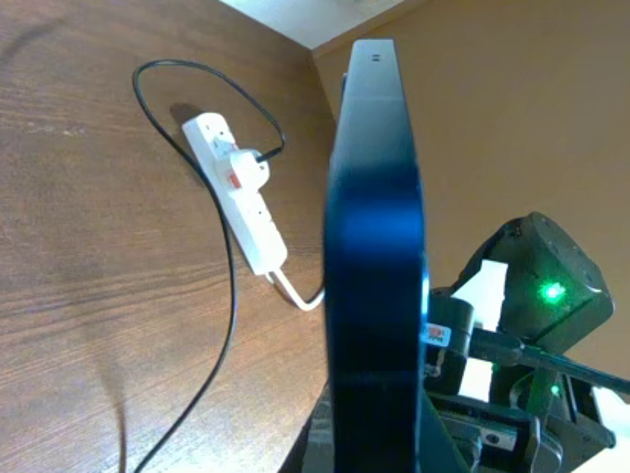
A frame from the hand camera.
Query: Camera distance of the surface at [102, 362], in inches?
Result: around 16.7 in
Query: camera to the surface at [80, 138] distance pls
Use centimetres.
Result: around 47.8 cm
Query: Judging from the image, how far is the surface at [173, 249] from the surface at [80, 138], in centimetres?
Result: around 13.4 cm
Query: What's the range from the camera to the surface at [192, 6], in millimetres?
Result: around 704 mm
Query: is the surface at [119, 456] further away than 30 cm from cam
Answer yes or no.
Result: yes
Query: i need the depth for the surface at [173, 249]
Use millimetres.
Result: around 532 mm
